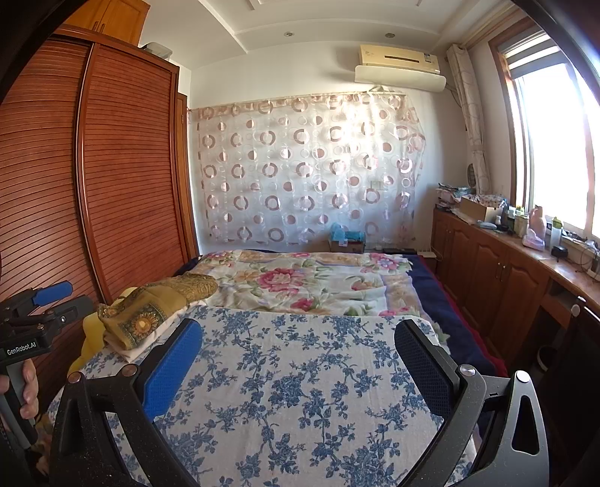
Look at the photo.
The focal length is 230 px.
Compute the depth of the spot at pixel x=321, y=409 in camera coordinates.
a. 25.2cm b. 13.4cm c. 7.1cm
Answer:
a.
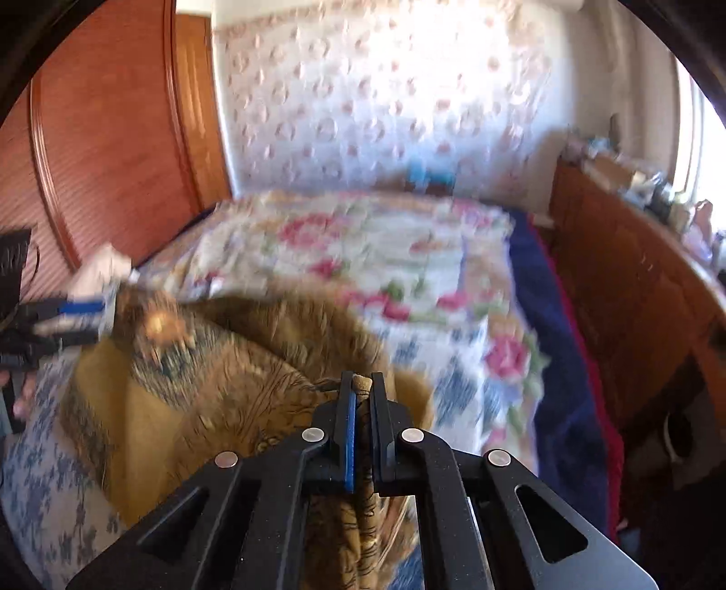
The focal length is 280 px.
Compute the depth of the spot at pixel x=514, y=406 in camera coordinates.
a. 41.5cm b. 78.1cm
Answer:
a.
